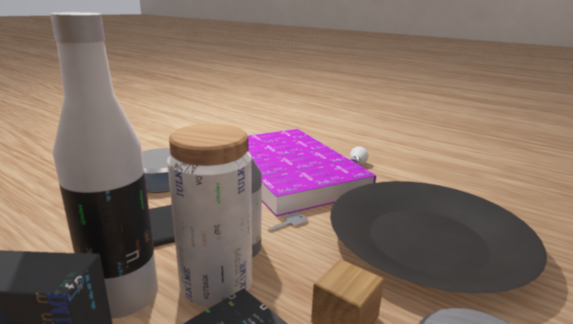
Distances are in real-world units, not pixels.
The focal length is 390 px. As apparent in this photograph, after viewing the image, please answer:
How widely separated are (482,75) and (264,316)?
1435 millimetres

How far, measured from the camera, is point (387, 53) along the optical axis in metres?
1.97

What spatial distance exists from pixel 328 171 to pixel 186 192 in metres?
0.28

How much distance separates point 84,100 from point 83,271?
0.11 metres

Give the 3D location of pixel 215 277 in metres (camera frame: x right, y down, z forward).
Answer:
(-0.057, 0.093, 0.316)

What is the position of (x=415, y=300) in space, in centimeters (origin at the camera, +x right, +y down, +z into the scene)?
(11.4, 12.3, 34.9)

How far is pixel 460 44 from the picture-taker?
2.49 meters

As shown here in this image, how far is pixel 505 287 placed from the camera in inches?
13.22

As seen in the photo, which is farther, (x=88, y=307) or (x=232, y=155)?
(x=232, y=155)

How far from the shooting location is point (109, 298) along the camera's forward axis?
312mm

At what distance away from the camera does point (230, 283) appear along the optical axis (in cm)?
32.4

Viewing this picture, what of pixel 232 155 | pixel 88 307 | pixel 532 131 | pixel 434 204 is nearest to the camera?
pixel 88 307

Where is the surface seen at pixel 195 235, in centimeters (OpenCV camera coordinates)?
(-7.0, 5.7, 30.2)

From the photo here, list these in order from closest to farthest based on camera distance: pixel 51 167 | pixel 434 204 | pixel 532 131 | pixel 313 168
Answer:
pixel 434 204
pixel 313 168
pixel 51 167
pixel 532 131

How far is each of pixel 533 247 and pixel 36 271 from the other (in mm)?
430

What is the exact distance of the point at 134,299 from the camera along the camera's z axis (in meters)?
0.32

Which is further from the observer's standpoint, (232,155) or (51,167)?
(51,167)

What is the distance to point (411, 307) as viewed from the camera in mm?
341

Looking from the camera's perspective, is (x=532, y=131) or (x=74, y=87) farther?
(x=532, y=131)

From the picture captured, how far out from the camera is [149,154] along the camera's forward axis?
1.824 feet

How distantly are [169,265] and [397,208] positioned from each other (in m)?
0.28

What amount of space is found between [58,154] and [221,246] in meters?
0.13

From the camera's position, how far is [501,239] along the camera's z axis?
0.42m
